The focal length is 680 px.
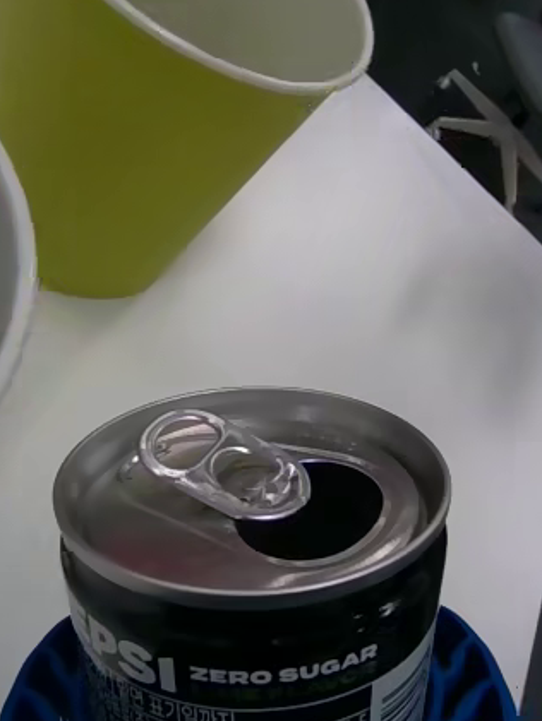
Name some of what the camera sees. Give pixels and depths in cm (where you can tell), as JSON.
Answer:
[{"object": "can", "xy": [258, 608]}, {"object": "green bin", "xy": [134, 115], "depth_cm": 32.3}]

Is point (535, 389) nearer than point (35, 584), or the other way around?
point (35, 584)

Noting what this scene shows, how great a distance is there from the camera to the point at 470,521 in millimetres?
576

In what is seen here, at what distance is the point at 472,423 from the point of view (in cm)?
63.7

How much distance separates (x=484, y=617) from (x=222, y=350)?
0.986ft

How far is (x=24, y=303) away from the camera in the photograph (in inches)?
7.59

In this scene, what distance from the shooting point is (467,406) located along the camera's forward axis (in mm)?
644

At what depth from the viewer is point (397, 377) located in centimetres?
61.2

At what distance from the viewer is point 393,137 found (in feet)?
2.654

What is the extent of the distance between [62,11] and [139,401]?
0.245m

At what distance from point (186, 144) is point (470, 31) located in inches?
135.60

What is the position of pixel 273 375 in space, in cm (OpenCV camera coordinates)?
(0.2, 1.3, 53.6)

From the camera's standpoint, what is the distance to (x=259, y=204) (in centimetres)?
62.7

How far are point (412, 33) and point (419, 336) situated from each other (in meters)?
2.723

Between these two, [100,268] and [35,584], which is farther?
[100,268]

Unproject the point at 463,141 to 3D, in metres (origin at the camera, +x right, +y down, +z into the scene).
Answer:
(0.759, -0.861, 2.689)

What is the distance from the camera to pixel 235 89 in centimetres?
30.5

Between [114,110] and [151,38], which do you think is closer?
[151,38]
